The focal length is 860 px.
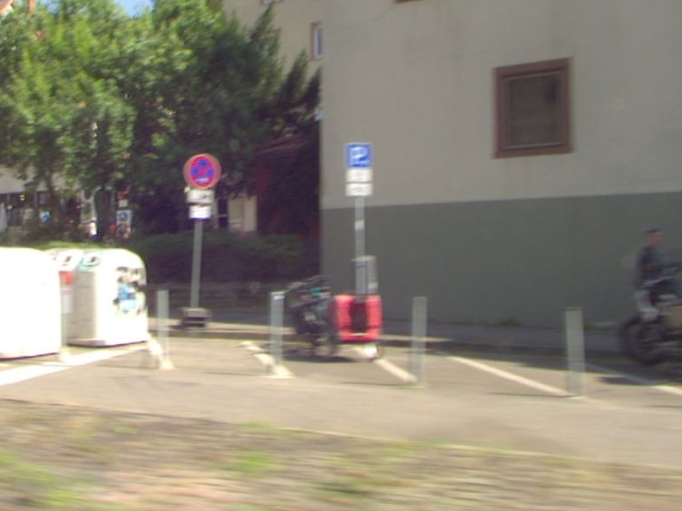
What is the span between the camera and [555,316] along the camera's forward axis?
57.4 ft

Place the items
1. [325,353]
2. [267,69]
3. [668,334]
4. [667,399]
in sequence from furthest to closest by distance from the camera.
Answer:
[267,69], [325,353], [668,334], [667,399]

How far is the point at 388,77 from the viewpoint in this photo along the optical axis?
62.1 feet

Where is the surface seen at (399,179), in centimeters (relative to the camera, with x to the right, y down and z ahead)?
(116, -155, 1879)

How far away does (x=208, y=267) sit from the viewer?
63.6ft

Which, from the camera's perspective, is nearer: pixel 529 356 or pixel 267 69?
pixel 529 356

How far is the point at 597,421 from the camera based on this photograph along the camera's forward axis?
9.02 metres

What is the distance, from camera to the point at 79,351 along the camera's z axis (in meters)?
12.9

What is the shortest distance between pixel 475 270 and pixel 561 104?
3.45m

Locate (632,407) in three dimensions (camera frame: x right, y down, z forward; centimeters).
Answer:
(302, 156, 1001)

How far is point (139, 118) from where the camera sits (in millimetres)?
20253

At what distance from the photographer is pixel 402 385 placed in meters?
10.9

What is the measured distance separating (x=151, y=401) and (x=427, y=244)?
34.4ft

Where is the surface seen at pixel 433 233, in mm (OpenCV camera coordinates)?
(1811, -438, 18464)

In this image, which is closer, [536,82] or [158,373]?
[158,373]

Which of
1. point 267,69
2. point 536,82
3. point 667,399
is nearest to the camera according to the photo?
point 667,399

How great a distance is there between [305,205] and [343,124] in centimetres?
315

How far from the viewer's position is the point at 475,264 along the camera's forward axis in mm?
18093

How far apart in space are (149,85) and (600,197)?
31.0ft

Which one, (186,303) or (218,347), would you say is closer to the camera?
(218,347)

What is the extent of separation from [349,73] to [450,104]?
2.35 m

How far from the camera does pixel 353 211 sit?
753 inches

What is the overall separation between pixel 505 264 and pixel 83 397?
1086 cm
